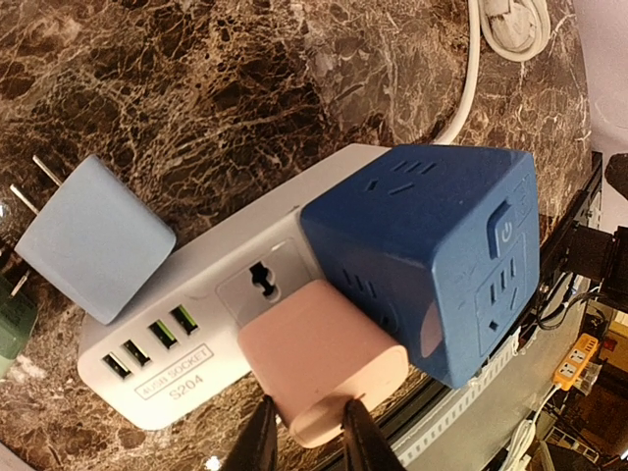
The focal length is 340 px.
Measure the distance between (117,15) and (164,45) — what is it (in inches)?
0.93

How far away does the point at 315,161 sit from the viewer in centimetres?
15.2

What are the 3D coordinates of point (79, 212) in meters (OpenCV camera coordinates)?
(-0.069, -0.007, 0.087)

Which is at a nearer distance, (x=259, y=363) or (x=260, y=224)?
(x=259, y=363)

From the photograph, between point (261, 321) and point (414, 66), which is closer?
point (261, 321)

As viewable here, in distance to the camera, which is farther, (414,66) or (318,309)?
(414,66)

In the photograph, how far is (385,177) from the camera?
106mm

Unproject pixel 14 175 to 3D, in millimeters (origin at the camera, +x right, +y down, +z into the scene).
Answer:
(-108, -23, 91)

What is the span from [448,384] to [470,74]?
189 millimetres

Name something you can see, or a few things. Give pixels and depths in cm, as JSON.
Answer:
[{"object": "small rounded pink plug", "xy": [319, 358], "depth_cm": 9.1}, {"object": "light blue plug", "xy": [93, 240], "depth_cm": 9.1}, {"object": "dark brown marble table", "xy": [196, 88], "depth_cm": 11.8}, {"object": "flat white socket block", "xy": [186, 378], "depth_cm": 11.0}, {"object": "glossy blue cube socket", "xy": [432, 255], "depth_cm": 7.0}]

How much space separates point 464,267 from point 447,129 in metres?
0.142

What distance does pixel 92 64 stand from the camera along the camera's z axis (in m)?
0.096

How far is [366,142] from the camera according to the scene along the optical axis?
0.536 ft

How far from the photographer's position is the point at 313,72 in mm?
139

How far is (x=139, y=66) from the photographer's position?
0.105 metres

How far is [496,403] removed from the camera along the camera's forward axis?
1.254 ft

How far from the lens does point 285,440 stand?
194mm

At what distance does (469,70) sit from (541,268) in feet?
0.793
